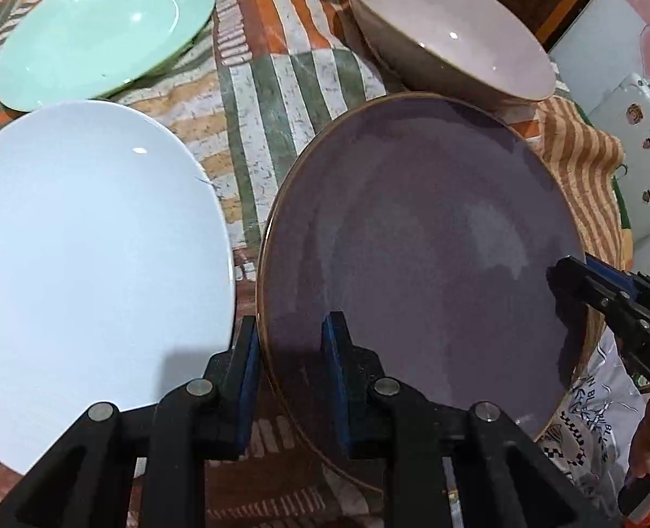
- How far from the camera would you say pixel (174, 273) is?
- In camera coordinates, pixel (174, 273) has a depth of 13.1 centimeters.
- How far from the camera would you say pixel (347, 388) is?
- In camera coordinates, pixel (347, 388) has a depth of 8.2 centimeters.
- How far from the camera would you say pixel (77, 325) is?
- In camera coordinates, pixel (77, 325) has a depth of 11.8 centimeters.
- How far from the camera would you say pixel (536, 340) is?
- In camera coordinates, pixel (536, 340) has a depth of 15.2 centimeters.
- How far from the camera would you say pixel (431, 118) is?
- In camera coordinates, pixel (431, 118) has a depth of 15.0 centimeters.
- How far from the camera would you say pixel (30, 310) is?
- In camera coordinates, pixel (30, 310) has a depth of 11.2 centimeters.
